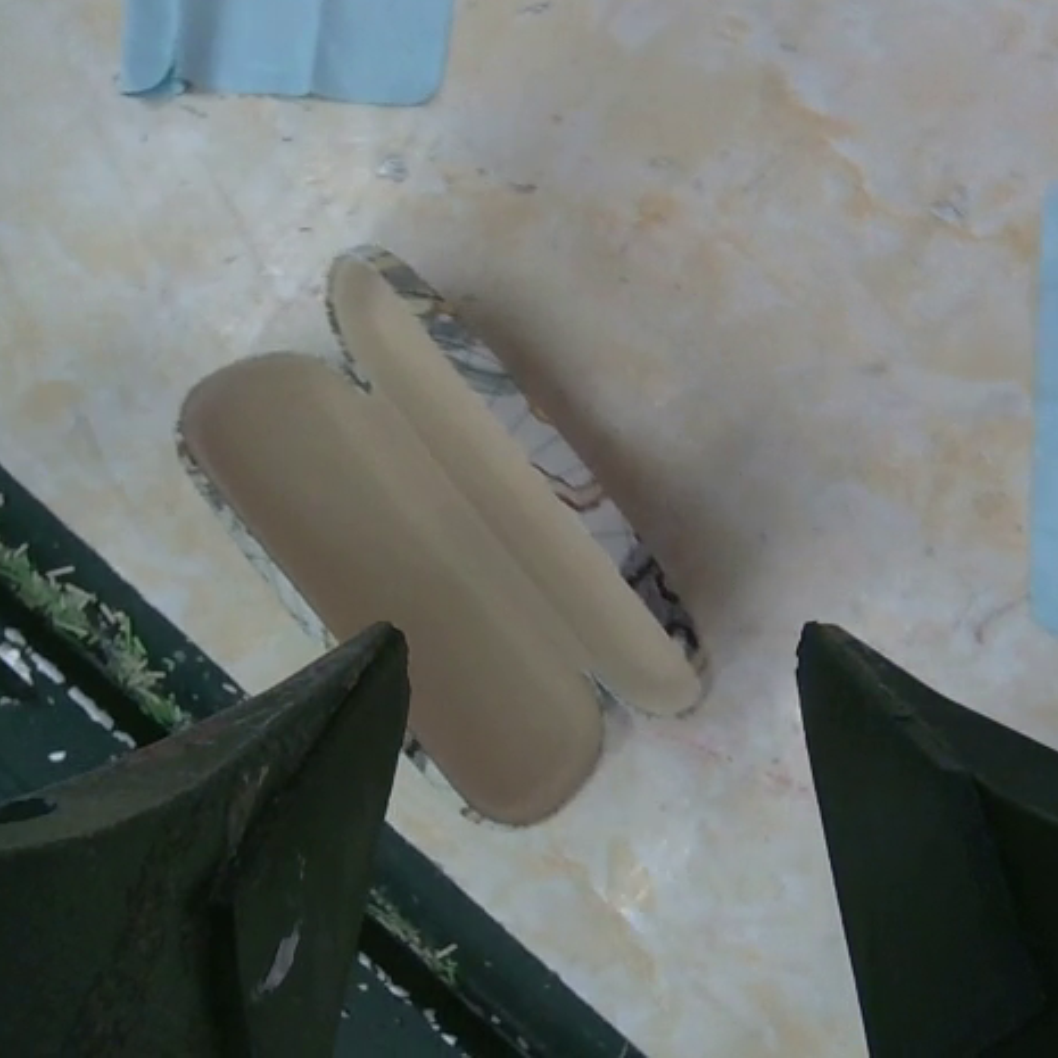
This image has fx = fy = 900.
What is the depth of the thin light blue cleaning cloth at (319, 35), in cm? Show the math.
True size ≈ 10.6 cm
Opposite edges: (124, 35), (449, 35)
Size in the image = 449 - 124 = 325 px
Depth = focal length · true size / size in the image = 900 · 10.6 / 325 = 29.4 cm
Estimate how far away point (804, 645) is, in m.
0.145
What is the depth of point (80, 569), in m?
0.318
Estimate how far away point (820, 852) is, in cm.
28.5
